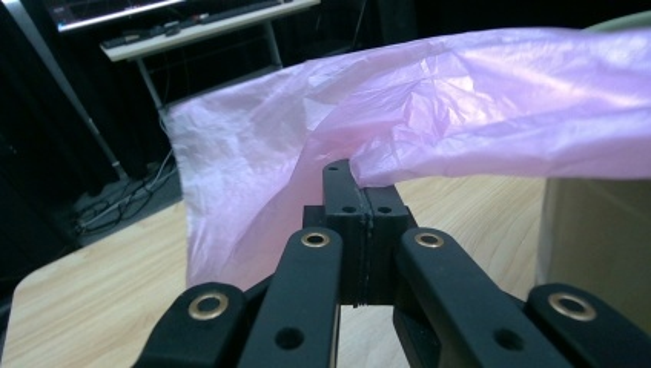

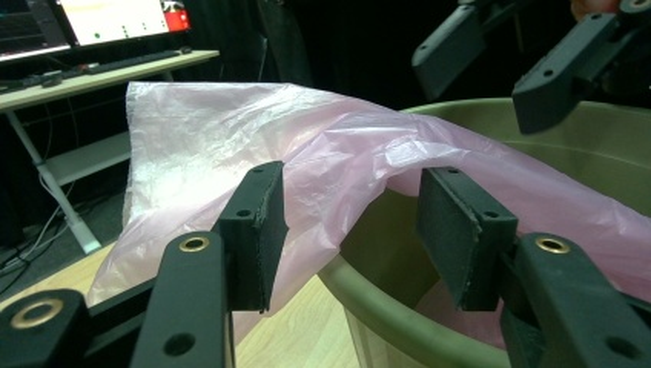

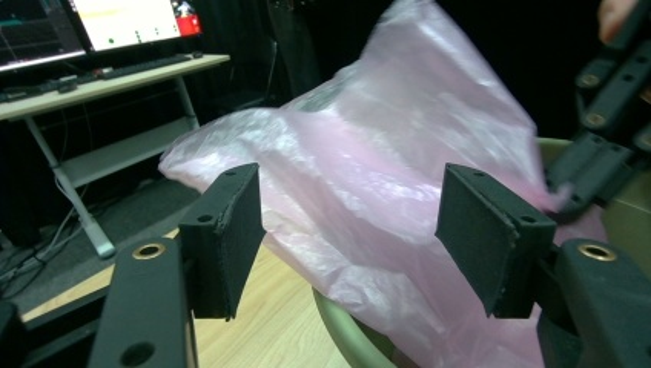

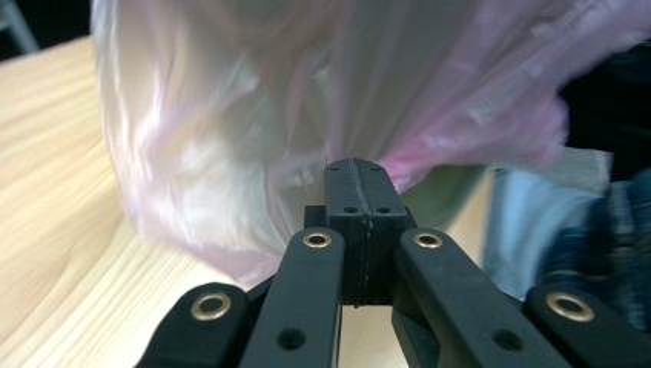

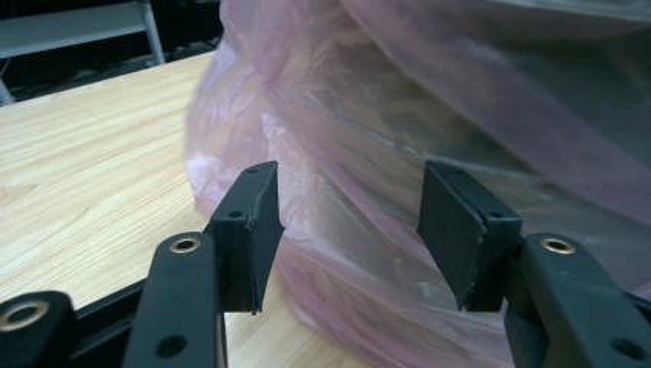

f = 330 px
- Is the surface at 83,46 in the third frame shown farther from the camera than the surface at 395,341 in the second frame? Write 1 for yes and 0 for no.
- 1
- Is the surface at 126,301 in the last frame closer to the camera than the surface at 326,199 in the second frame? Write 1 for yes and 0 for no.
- 1
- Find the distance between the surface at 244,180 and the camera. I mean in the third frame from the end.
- 0.09 m
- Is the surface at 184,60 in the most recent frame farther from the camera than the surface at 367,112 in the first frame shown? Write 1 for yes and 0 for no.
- 1
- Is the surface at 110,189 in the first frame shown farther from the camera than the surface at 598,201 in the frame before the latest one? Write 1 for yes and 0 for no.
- 1
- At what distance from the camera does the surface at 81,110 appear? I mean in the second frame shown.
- 1.75 m
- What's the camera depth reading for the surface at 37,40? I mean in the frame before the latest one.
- 1.79 m
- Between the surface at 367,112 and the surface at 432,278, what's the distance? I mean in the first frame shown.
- 0.09 m
